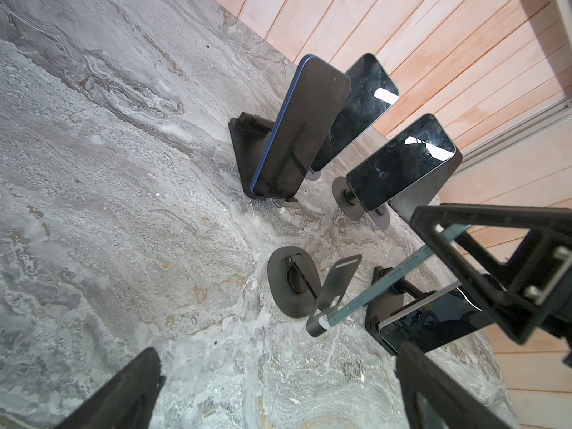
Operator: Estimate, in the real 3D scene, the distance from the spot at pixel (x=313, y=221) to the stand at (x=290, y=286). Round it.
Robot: Roughly 11 centimetres.
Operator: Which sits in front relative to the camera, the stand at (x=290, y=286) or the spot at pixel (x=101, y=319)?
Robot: The spot at pixel (x=101, y=319) is nearer the lens.
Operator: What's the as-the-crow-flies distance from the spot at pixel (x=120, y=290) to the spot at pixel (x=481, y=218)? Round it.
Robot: Close to 26 centimetres.
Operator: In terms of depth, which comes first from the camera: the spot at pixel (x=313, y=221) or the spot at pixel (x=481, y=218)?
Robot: The spot at pixel (x=481, y=218), I think.
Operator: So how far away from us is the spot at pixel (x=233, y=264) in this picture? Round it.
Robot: About 26 centimetres from the camera.
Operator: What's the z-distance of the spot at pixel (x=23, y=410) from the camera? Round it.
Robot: It's roughly 14 centimetres from the lens.
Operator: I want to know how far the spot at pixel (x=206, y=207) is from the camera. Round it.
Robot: The camera is 27 centimetres from the spot at pixel (x=206, y=207).
